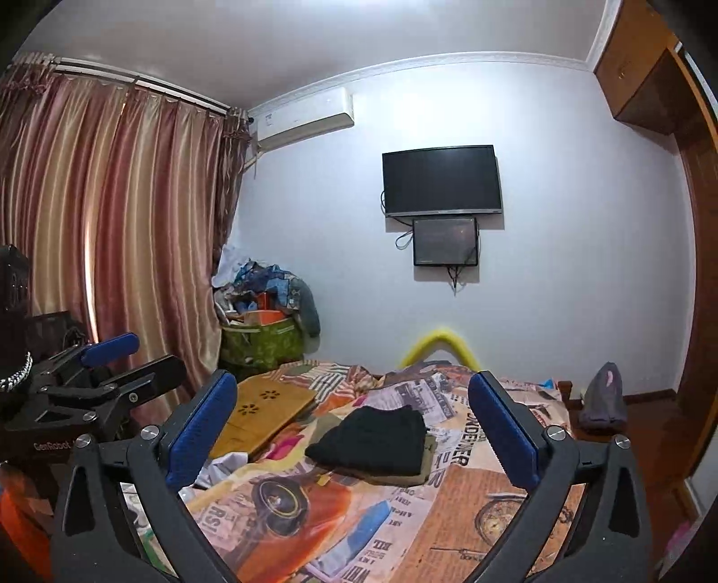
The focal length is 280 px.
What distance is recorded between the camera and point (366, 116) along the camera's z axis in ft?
5.566

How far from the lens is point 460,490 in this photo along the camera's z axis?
16.29 inches

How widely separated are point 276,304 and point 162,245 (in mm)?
912

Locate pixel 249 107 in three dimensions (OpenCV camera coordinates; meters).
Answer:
(-0.948, -1.770, 1.999)

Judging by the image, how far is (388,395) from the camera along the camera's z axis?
2.935ft

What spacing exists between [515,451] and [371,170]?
1.899m

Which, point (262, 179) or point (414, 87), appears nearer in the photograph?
point (414, 87)

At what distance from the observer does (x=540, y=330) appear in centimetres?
142.3

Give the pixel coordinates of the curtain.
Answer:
(112, 224)

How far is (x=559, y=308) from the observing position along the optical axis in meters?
1.354

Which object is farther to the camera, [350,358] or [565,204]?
[350,358]

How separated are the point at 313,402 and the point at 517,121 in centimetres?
201.3

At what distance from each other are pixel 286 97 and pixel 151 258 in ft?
5.645

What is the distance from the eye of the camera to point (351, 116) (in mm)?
1702

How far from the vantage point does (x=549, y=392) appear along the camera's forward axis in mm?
851

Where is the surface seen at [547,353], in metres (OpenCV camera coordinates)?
(1.241, 0.350, 1.413)

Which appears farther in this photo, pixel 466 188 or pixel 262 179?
pixel 262 179

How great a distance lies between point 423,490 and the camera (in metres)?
0.432

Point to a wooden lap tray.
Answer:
(265,413)

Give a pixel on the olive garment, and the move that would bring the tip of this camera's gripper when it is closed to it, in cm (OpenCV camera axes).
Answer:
(429,453), offset (17.5, 31.6, 41.0)
